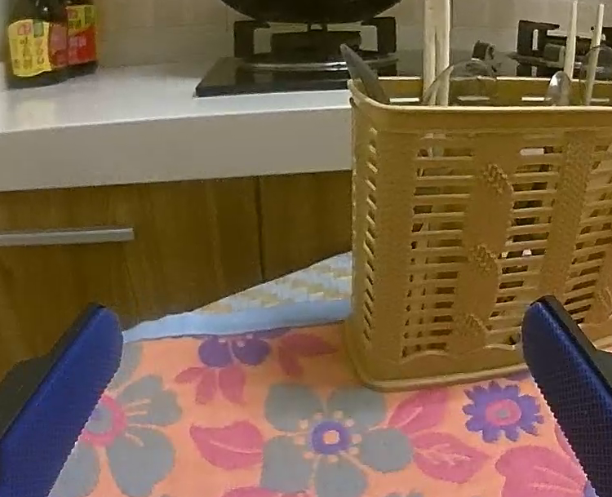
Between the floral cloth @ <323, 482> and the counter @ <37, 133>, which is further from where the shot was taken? The counter, I'd say.
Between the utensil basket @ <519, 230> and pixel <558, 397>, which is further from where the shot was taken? The utensil basket @ <519, 230>, I'd say.
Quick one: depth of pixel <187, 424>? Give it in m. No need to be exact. Around 0.23 metres.
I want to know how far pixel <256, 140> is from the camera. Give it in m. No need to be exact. Estimated at 0.37 metres.
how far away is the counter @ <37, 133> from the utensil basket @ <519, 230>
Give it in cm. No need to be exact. That's roughly 34 centimetres.
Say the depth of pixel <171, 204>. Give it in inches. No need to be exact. That's 16 inches.
